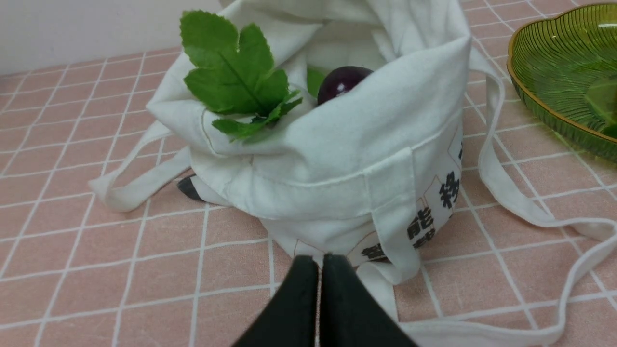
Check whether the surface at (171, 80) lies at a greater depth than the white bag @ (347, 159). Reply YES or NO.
YES

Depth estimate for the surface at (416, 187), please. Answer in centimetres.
20.6 cm

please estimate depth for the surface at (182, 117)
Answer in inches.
8.8 in

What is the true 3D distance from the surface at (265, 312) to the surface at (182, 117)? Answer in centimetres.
16.0 cm

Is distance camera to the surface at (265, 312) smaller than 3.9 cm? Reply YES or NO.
NO

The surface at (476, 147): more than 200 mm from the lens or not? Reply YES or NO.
YES

